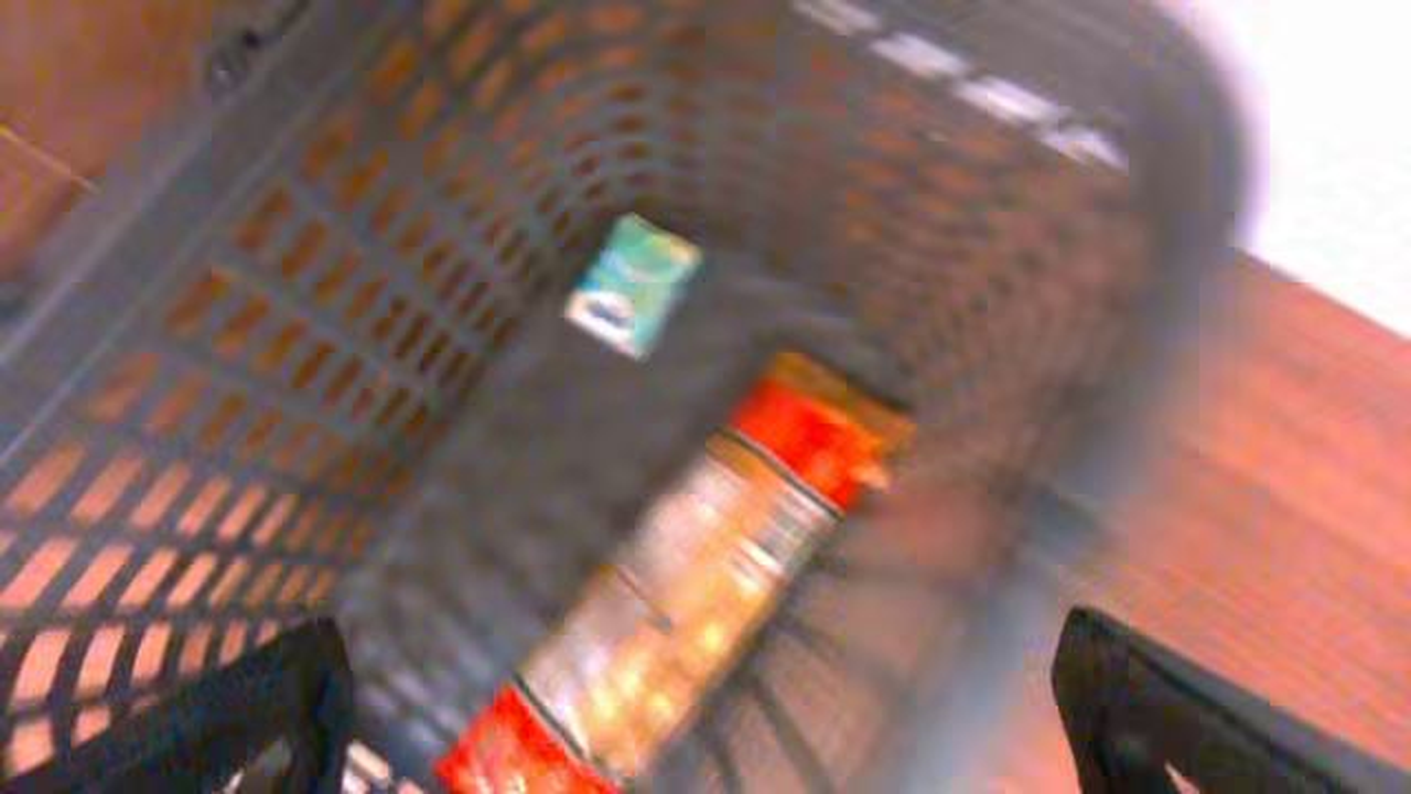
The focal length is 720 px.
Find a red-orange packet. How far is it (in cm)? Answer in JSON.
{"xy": [706, 576], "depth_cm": 37.1}
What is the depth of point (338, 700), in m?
0.093
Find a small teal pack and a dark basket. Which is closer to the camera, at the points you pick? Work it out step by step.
Small teal pack: at (636, 287), depth ≈ 42.4 cm
Dark basket: at (265, 398), depth ≈ 29.4 cm
Depths: 29.4 < 42.4
Closer: dark basket
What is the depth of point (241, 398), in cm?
28.3
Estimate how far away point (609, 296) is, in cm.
42.4
